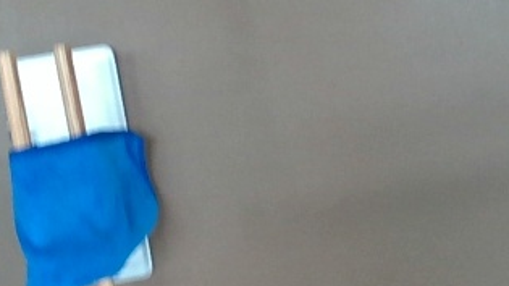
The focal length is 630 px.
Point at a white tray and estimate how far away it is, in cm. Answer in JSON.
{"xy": [92, 62], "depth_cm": 64.3}
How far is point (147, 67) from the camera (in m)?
0.65
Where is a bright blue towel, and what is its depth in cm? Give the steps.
Location: (86, 207)
Edge pixels: (67, 141), (98, 280)
Apparent span = √((98 - 67)² + (280 - 141)²) = 142 px
Physical span ≈ 12.4 cm
Depth = focal length · physical span / apparent span = 630 · 12.4 / 142 = 55.0 cm
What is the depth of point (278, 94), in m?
0.66
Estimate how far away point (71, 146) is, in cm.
54.8
